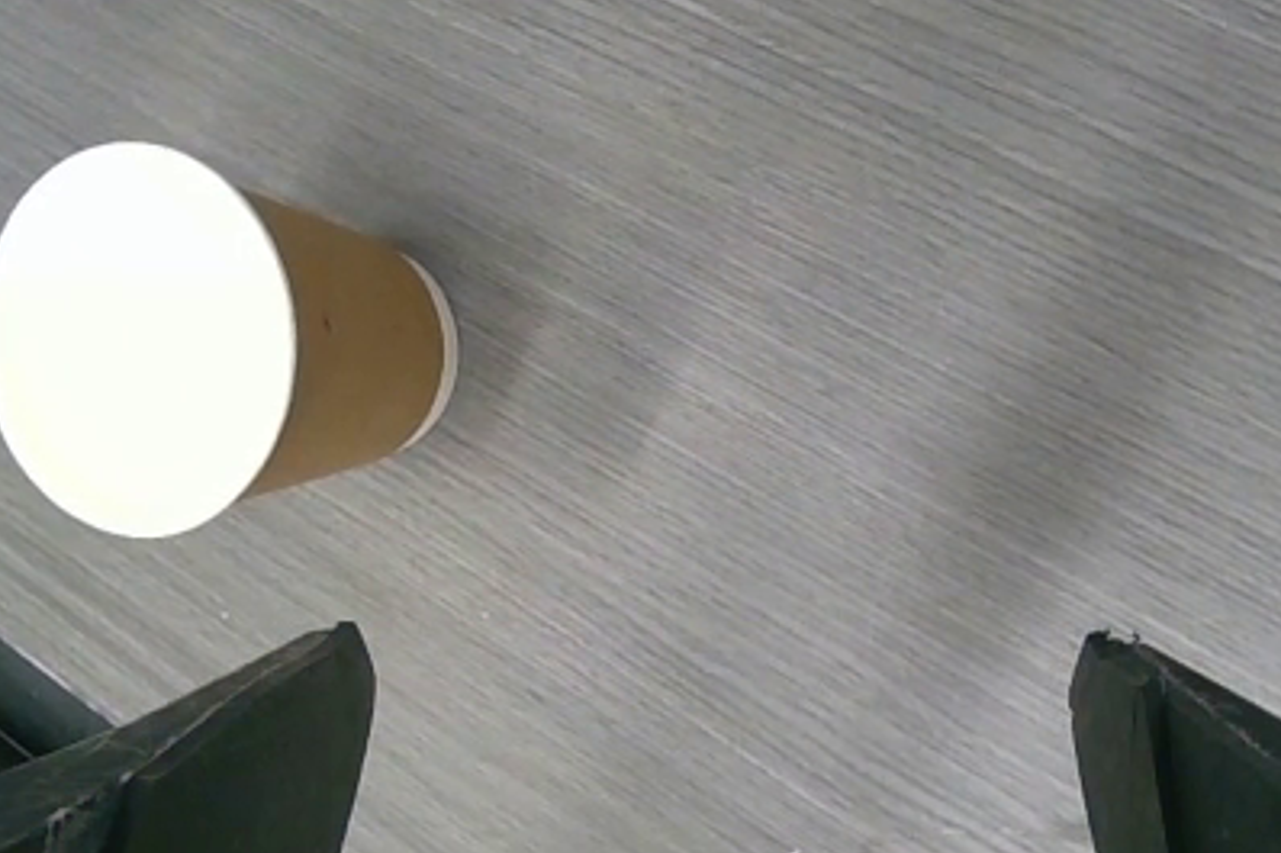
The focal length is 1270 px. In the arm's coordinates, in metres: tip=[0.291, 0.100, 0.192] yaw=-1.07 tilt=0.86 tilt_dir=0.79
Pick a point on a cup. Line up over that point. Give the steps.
Cup: at (201, 349)
Where the gripper would land: (957, 551)
Gap right in the image ≈ -0.152 m
Gap up in the image ≈ 0.047 m
Image right, in the arm's axes = (cos(yaw), sin(yaw)) = (cos(-1.07), sin(-1.07)) = (0.480, -0.877)
Image up, in the arm's axes = (-sin(yaw), cos(yaw)) = (0.877, 0.480)
Move = gap right * image right + gap up * image up = -0.152 * (0.480, -0.877) + 0.047 * (0.877, 0.480) = (-0.032, 0.156) m
Target = tip + move = (0.291, 0.100) + (-0.032, 0.156) = (0.259, 0.256) m
Distance to move = sqrt((-0.032)^2 + 0.156^2) = 0.159 m
Lined up already (within 0.02 m)? 0.159 >= 0.02, so no
